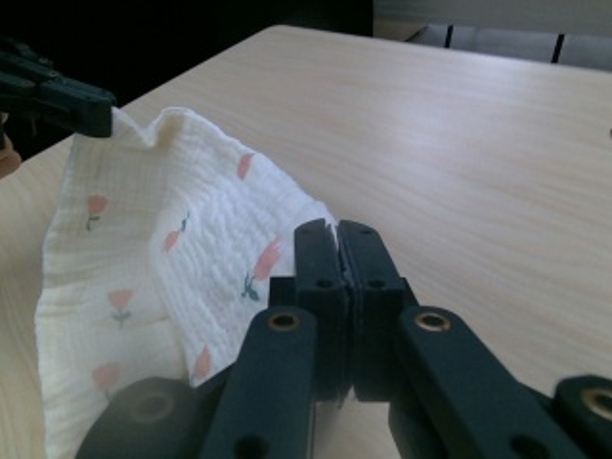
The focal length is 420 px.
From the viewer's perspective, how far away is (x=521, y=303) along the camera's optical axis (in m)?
0.24

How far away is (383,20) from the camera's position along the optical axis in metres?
1.72

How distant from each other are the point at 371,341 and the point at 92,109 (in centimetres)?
21.8

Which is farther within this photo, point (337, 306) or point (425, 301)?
point (425, 301)

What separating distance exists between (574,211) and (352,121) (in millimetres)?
214

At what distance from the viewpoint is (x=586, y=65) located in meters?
1.52

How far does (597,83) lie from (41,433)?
51.0cm

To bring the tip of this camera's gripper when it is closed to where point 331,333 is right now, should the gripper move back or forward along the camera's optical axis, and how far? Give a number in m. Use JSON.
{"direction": "back", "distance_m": 0.035}

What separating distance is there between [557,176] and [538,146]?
4.0 centimetres

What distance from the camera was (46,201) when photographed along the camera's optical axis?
0.44 meters

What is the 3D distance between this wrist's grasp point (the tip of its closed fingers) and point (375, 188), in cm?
23.4

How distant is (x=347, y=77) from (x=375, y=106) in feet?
0.28

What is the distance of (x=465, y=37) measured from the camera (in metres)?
1.88

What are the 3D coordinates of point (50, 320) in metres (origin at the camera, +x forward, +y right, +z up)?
(0.231, -0.145, -0.052)

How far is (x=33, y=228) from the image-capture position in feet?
1.33

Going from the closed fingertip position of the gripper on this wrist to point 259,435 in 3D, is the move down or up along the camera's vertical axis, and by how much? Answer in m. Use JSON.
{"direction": "down", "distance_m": 0.017}

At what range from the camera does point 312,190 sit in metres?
0.35

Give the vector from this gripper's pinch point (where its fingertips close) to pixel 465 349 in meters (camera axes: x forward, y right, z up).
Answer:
(-0.051, 0.018, -0.011)

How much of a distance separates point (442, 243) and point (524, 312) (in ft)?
0.22

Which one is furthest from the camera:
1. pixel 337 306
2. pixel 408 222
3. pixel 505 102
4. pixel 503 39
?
pixel 503 39

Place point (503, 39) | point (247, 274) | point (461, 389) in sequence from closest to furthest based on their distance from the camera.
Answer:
1. point (461, 389)
2. point (247, 274)
3. point (503, 39)

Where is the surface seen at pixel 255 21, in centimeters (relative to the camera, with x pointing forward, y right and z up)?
(100.6, -12.4, 50.6)

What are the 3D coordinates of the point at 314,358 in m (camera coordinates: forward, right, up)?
(0.060, 0.001, -0.019)

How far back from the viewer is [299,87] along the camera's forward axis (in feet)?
1.64

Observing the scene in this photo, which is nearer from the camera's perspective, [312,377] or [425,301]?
[312,377]

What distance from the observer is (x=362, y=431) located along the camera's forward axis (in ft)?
0.68
